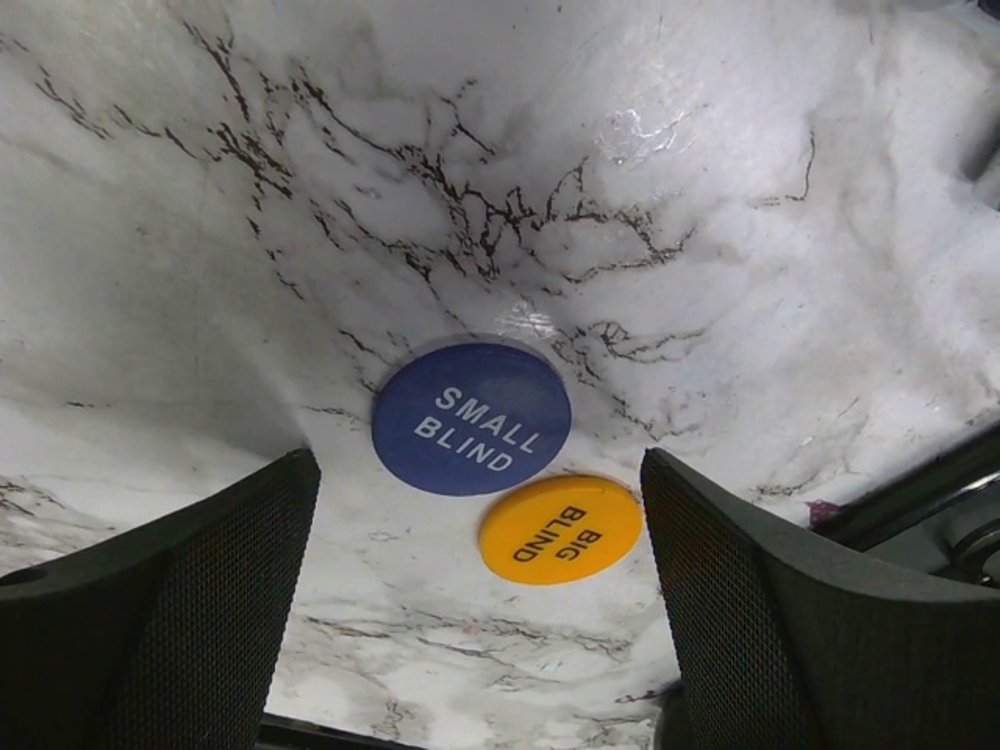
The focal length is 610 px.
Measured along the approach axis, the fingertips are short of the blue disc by 0.6 cm.
